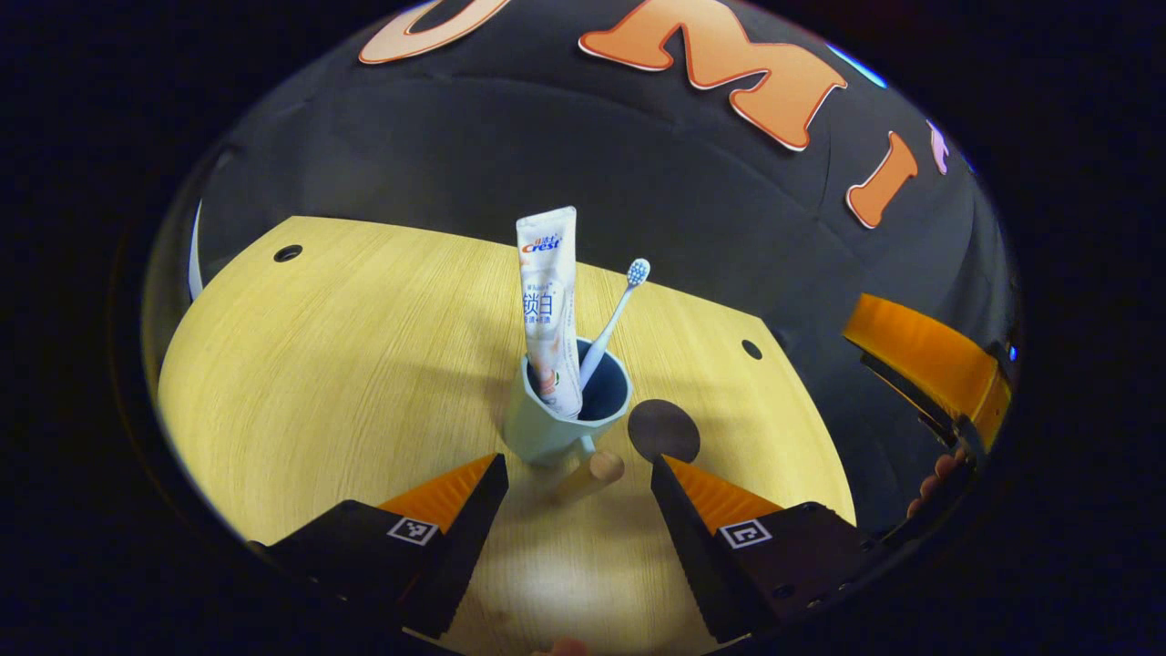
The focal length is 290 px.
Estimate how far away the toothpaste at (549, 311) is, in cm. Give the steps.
Actual size ≈ 2.9 cm
Opposite edges: (523, 313), (573, 311)
Apparent size = √((573 − 523)² + (313 − 311)²) = 50 px
Depth = focal length × actual size / apparent size = 290 × 2.9 / 50 = 16.8 cm
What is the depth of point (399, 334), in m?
0.263
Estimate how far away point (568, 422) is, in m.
0.153
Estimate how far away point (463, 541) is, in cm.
7.1
